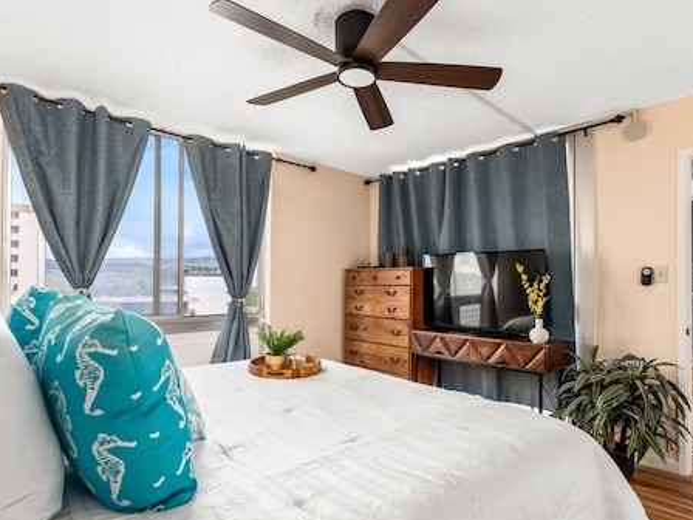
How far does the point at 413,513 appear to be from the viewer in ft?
2.97

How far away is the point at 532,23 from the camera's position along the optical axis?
7.00 ft

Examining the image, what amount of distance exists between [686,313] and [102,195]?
412cm

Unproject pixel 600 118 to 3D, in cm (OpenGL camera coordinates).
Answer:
(193, 106, -324)

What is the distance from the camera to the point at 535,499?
1.12 metres

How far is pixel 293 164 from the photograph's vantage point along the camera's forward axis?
14.3ft

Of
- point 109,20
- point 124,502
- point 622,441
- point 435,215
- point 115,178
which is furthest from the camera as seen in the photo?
point 435,215

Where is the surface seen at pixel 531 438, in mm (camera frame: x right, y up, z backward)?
(581, -562, -1303)

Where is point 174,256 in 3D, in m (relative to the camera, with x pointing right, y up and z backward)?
(-1.50, 0.02, -3.78)

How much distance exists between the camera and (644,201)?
119 inches

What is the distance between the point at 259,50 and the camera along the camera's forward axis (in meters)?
2.39

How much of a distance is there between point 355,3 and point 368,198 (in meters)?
3.11

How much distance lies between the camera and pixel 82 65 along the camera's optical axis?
2.62 m

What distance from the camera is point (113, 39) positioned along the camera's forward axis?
2.35m

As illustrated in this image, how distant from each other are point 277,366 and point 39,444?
1412 millimetres

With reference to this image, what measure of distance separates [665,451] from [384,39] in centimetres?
317

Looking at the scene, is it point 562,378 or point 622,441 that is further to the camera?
point 562,378

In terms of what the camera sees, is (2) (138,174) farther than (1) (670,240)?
Yes

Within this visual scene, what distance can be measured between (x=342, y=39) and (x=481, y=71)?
0.65m

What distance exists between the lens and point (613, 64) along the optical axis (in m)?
2.48

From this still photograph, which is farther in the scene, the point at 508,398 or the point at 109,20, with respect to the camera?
the point at 508,398

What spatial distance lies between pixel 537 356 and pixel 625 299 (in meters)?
0.76

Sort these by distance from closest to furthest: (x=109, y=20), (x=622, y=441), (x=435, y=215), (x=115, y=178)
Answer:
(x=109, y=20)
(x=622, y=441)
(x=115, y=178)
(x=435, y=215)
